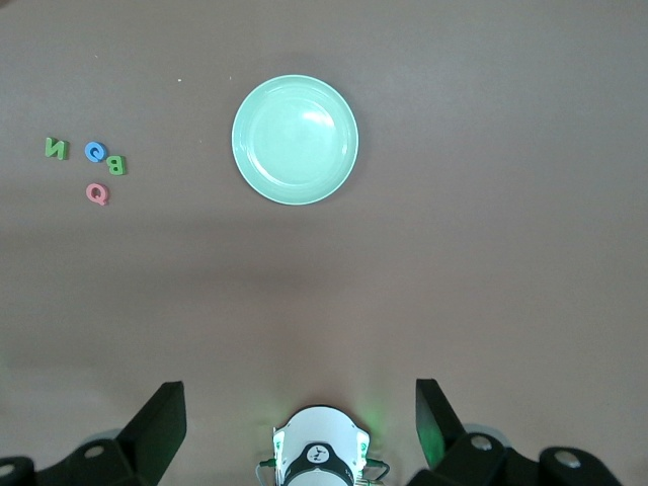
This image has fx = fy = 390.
what is distance of the point at (530, 91) to the camera
[A] 38.0in
[B] 23.9in
[C] 60.6in
[B]
what is distance of the point at (26, 47) to the camera
[A] 5.2in
[B] 11.2in
[C] 51.5in
[D] 24.0in
[D]
what is distance of the point at (310, 291) to the camera
[A] 133.1in
[B] 60.7in
[C] 27.6in
[C]
what is distance of the point at (120, 64) to the camera
[A] 7.3in
[B] 13.3in
[C] 24.2in
[C]
